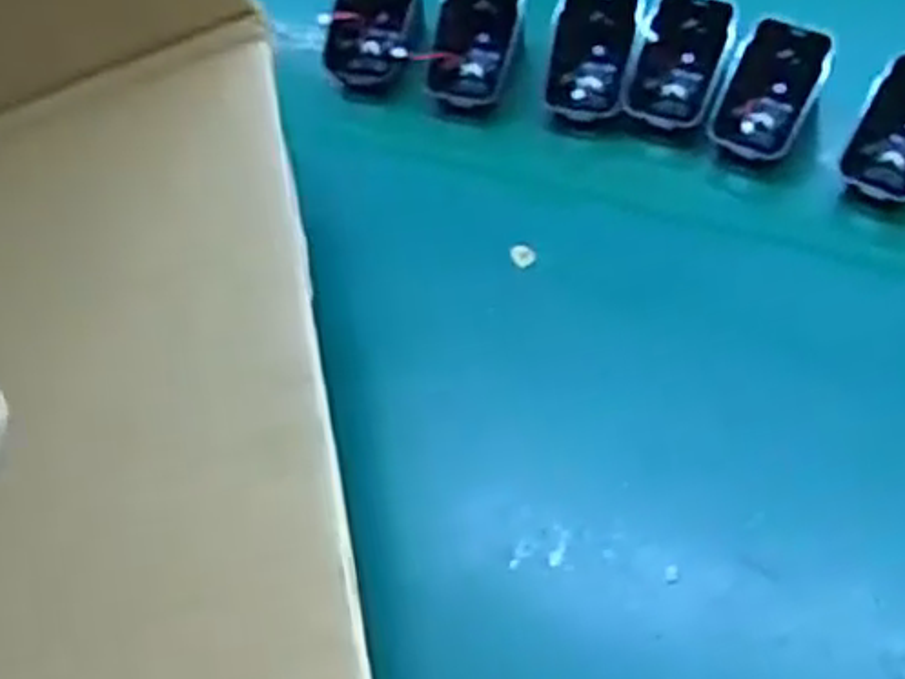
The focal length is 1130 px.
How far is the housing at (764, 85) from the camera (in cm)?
56.3
